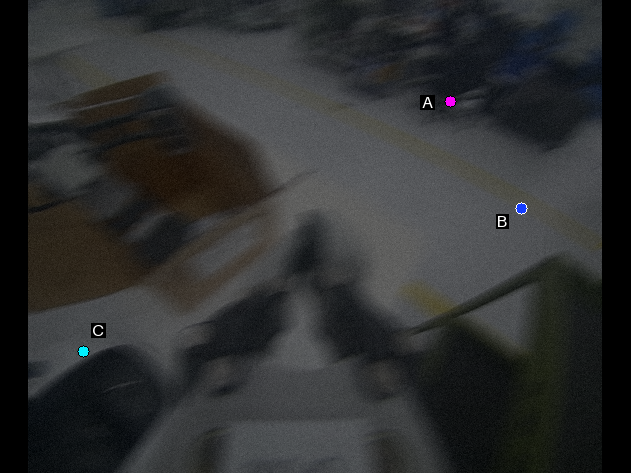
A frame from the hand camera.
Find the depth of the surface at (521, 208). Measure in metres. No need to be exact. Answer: 1.6 metres
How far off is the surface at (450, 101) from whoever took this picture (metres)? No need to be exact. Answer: 2.3 metres
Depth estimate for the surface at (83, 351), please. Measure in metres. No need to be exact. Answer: 0.6 metres
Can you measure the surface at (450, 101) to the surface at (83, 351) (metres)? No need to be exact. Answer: 3.5 metres
